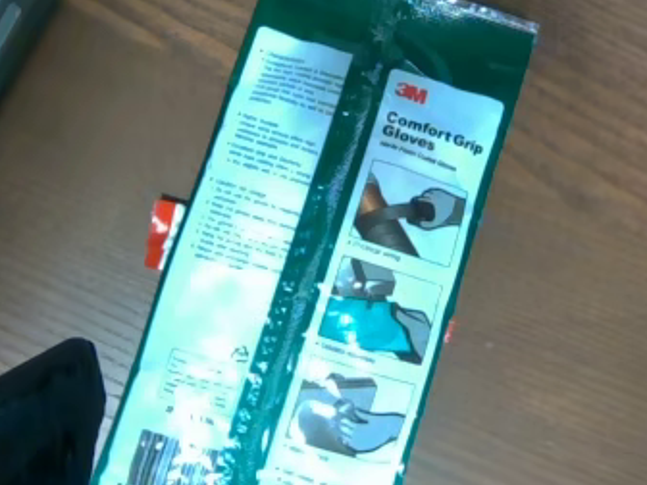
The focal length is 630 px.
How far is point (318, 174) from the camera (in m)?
0.298
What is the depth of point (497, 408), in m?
0.318
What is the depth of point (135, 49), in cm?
31.9
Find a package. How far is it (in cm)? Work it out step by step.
Position in the image: (274, 397)
Edge pixels: (186, 218), (452, 307)
Apparent size = √((452 − 186)² + (307 − 218)²) = 280 px
Real size ≈ 13.3 cm
Distance from the camera = focal length × real size / apparent size = 630 × 13.3 / 280 = 29.9 cm
